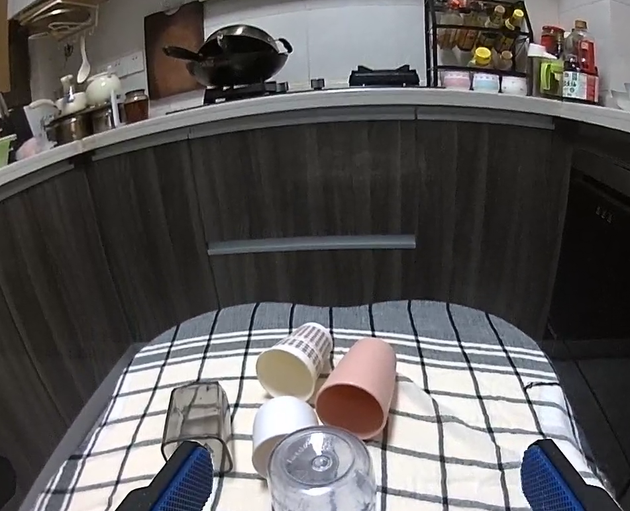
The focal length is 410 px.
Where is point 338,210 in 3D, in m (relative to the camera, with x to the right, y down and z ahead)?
(0.059, -0.120, 1.071)

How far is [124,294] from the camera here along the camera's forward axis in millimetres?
1285

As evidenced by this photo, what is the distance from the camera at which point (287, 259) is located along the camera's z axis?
45.11 inches

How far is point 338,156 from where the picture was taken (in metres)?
1.015

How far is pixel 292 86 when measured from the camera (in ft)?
3.694

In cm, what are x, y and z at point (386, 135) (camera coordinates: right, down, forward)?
(16.8, -30.3, 97.5)

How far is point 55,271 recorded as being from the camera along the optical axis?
0.994 m

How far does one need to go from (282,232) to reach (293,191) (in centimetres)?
12.1

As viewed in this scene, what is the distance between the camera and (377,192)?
103.6 centimetres

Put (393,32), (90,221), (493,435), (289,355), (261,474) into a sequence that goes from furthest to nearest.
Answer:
(393,32), (90,221), (289,355), (493,435), (261,474)

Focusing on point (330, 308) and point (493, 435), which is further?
point (330, 308)

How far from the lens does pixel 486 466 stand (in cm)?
32.6

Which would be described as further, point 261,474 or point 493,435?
point 493,435

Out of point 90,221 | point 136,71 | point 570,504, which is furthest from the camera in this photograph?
point 136,71

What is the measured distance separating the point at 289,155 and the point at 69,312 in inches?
30.09

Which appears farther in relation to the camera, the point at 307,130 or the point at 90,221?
the point at 90,221

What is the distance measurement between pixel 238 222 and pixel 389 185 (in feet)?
1.378

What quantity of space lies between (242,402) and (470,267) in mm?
806

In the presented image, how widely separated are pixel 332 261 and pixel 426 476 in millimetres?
819

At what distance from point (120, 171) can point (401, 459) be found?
1113 millimetres

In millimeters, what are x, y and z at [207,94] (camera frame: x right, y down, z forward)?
(-354, -531, 1225)

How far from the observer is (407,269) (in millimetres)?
1101

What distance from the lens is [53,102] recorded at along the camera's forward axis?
1.402 metres
